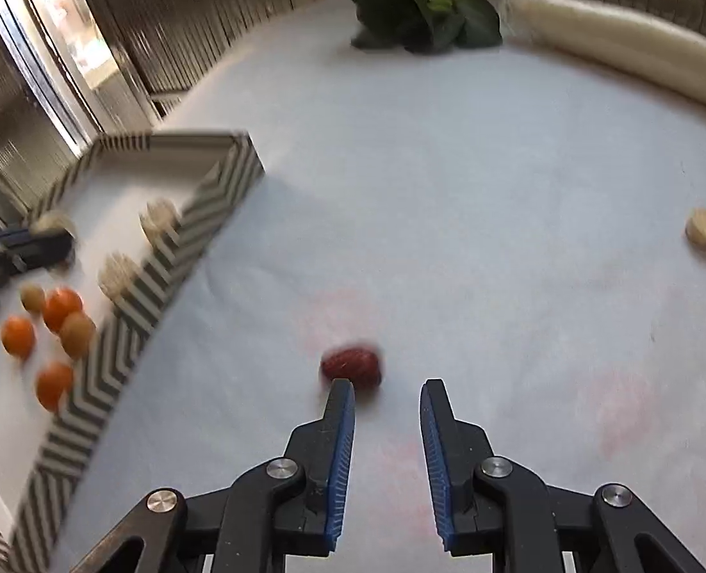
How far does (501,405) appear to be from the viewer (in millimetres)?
159

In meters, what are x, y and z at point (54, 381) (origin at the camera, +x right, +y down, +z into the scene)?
(-0.180, 0.055, 0.182)

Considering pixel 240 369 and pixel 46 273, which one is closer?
pixel 240 369

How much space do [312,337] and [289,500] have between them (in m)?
0.126

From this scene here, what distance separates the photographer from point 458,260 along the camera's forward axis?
0.669ft

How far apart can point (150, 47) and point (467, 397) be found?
3.755 ft

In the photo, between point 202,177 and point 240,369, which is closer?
point 240,369

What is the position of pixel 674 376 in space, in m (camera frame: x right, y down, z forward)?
(0.156, 0.044, 0.142)

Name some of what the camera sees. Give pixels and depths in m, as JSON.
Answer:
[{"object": "pale round slice", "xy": [705, 226], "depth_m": 0.165}]

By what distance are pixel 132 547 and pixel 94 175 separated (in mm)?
406

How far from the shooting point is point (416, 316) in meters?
0.192

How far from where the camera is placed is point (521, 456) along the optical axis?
0.474ft

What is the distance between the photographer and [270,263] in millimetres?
229

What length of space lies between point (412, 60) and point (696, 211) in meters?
0.288

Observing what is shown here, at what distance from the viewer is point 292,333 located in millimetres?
200

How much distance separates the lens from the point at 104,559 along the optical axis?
4.9cm

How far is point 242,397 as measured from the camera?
186mm

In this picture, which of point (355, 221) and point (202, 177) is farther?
point (202, 177)
